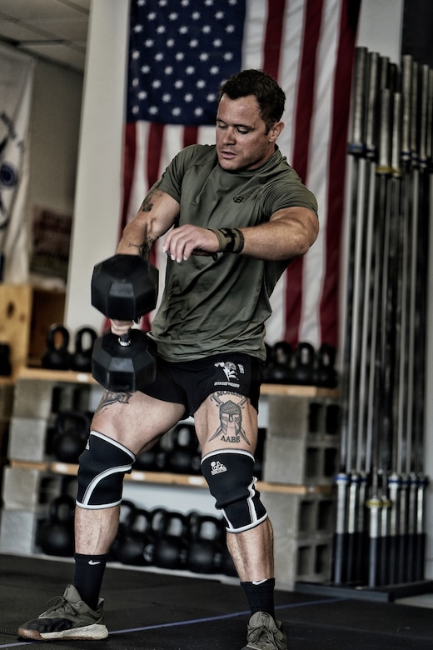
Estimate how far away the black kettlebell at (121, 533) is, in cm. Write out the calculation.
Edges: (129, 501), (114, 562)
Physical size: about 30.3 cm
Apparent size = sqrt((129 - 114)^2 + (562 - 501)^2) = 63 px
Focal length: about 1800 px
Depth = focal length * physical size / apparent size = 1800 * 30.3 / 63 = 865.7 cm
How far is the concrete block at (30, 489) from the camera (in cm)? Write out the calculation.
Edges: (2, 488), (59, 488)
Physical size: about 28.6 cm
Apparent size = 59 - 2 = 57 px
Depth = focal length * physical size / apparent size = 1800 * 28.6 / 57 = 903.2 cm
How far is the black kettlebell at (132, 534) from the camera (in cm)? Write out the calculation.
Edges: (138, 508), (130, 565)
Physical size: about 27.0 cm
Apparent size = sqrt((138 - 130)^2 + (565 - 508)^2) = 58 px
Depth = focal length * physical size / apparent size = 1800 * 27.0 / 58 = 837.9 cm
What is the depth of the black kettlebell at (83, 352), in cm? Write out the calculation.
Edges: (88, 326), (80, 371)
Physical size: about 22.9 cm
Apparent size = sqrt((88 - 80)^2 + (371 - 326)^2) = 46 px
Depth = focal length * physical size / apparent size = 1800 * 22.9 / 46 = 896.1 cm
